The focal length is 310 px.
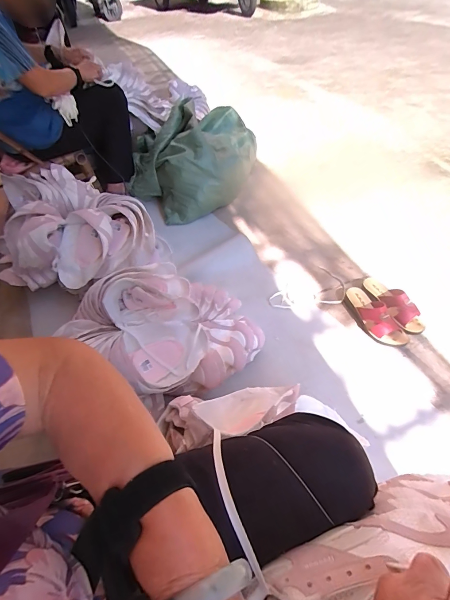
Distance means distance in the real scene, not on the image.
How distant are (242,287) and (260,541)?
802 mm

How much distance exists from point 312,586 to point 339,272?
961 mm

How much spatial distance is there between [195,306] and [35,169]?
2.794ft

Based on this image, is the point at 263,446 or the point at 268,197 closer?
the point at 263,446

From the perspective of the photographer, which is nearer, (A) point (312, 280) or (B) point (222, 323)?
(B) point (222, 323)

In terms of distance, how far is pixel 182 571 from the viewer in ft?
0.567

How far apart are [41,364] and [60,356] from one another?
0.047 ft

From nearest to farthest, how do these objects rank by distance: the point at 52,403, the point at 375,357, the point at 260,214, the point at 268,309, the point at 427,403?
the point at 52,403
the point at 427,403
the point at 375,357
the point at 268,309
the point at 260,214

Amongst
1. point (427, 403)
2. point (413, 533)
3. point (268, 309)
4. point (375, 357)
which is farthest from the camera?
point (268, 309)

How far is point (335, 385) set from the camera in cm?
85.1

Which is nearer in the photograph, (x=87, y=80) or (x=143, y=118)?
(x=87, y=80)

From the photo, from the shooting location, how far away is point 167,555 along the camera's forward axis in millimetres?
178

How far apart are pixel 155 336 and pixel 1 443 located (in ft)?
1.689

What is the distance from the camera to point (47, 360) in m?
0.241

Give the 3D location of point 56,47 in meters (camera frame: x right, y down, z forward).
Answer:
(-0.594, -0.887, 1.106)

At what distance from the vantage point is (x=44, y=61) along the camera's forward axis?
1.107 m

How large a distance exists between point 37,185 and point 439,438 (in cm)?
131.9

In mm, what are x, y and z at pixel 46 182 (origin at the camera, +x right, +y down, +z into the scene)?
(-564, -372, 994)

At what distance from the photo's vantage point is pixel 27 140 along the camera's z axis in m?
1.042

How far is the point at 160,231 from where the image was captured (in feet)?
4.122

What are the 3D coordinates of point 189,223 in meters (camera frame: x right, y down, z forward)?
(-0.142, -0.309, 1.264)

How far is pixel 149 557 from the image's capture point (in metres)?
0.180

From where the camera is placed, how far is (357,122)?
1.758m
